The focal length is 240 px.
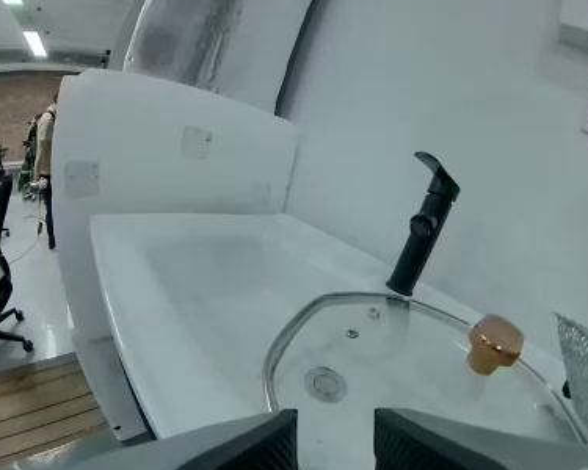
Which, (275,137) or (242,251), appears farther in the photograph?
(275,137)

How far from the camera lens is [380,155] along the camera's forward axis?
479mm

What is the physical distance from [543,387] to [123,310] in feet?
1.406

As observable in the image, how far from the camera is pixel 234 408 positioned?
0.116 m

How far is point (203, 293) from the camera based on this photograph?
36.8cm

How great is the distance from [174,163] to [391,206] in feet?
1.402

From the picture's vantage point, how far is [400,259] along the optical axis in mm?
333

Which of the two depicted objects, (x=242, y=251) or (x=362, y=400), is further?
(x=242, y=251)

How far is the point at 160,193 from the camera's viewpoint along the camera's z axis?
45.0cm

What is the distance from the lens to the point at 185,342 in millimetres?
158

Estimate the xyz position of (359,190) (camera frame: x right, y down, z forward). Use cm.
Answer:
(13.9, -10.0, 51.0)

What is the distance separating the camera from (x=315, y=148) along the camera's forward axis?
59.9cm

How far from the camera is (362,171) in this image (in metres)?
0.507

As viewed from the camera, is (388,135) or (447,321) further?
(388,135)

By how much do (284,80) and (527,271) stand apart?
2.539 ft

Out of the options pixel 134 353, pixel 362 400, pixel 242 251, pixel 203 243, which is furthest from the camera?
pixel 242 251

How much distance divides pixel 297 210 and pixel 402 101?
14.01 inches

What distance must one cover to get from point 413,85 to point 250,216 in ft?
1.447

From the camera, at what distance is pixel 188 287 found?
0.359m

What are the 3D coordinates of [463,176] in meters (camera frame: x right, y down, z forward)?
(0.290, -0.120, 0.362)

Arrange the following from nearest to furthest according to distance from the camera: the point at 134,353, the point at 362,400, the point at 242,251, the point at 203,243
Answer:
the point at 134,353
the point at 362,400
the point at 203,243
the point at 242,251

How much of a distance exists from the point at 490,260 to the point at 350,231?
29.2 cm

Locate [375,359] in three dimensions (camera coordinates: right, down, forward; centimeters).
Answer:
(11.7, 18.0, 29.7)
